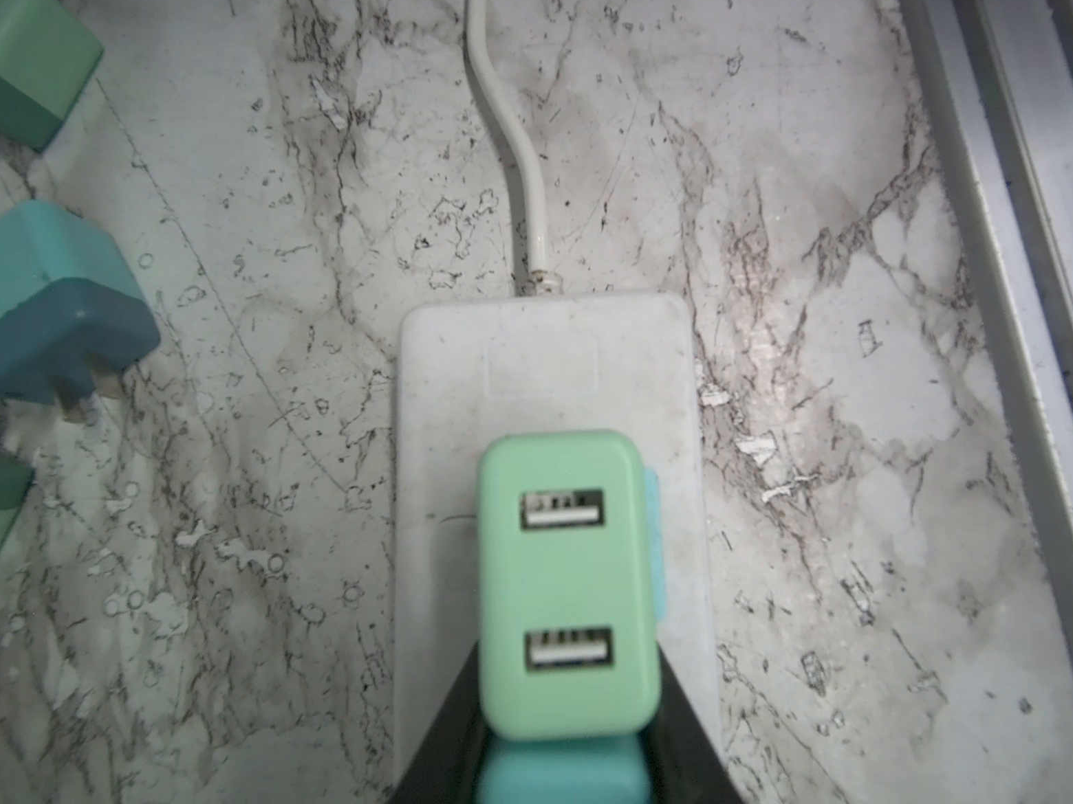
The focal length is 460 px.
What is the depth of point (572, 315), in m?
0.120
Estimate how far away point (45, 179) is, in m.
0.170
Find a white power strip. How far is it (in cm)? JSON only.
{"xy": [536, 364], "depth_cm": 11.8}
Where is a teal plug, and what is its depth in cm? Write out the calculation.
Pixel: (518, 776)
Opposite edges: (481, 769), (647, 769)
Apparent span = 647 − 481 = 166 px
True span ≈ 2.3 cm
Distance from the camera = focal length × true span / apparent span = 460 × 2.3 / 166 = 6.4 cm
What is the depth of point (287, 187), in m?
0.164
